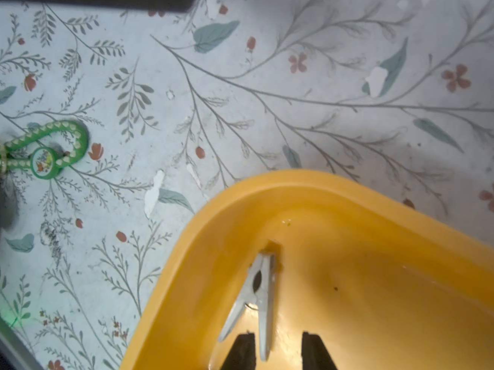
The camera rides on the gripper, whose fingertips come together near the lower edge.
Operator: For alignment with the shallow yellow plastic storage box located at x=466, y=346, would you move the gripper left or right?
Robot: right
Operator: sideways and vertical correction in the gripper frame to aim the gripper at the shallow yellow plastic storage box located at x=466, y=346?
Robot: right: 9.6 centimeters / down: 3.0 centimeters
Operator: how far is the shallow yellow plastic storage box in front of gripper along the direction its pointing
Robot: 2.4 centimeters
